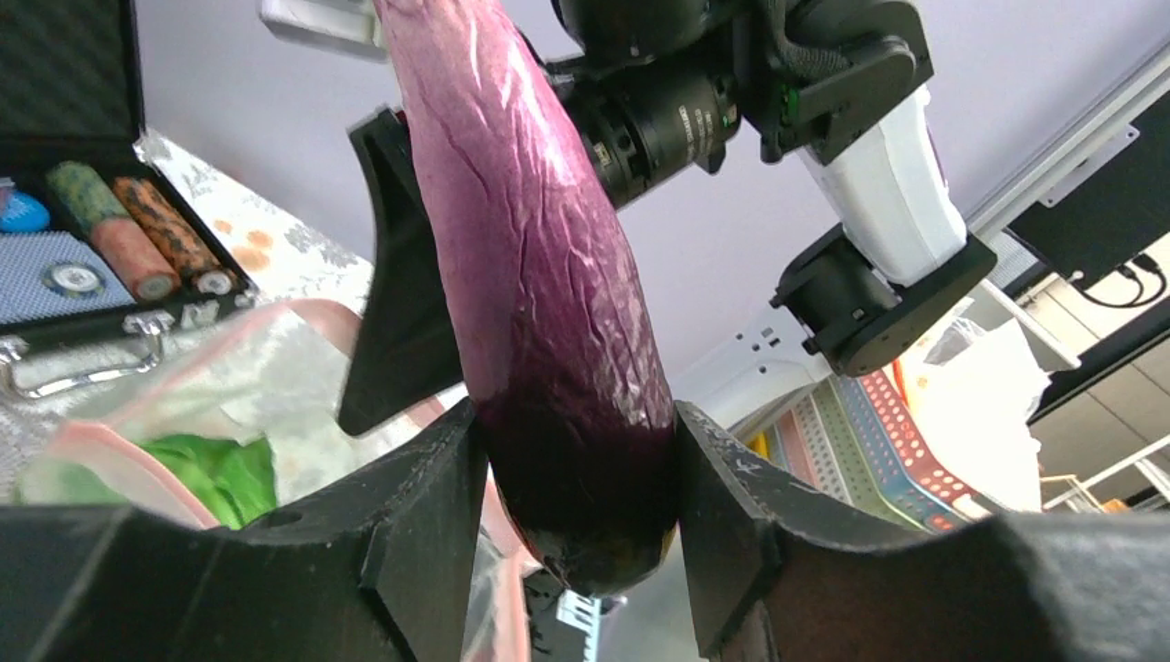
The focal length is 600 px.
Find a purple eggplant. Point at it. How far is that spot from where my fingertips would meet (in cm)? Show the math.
Where the fingertips would meet: at (579, 412), depth ~ 14.9 cm
Purple eggplant: at (549, 320), depth ~ 11.7 cm
Forward = object depth - fingertip depth = 11.7 - 14.9 = -3.2 cm
Right of the fingertips ~ -0.5 cm
Down from the fingertips ~ -2.2 cm
Straight-line distance = sqrt(forward**2 + right**2 + down**2) = sqrt((-3.2)**2 + (-0.5)**2 + (-2.2)**2) = 3.9 cm
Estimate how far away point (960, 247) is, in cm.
39.3
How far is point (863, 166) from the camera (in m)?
0.31
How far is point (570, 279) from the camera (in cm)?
11.6
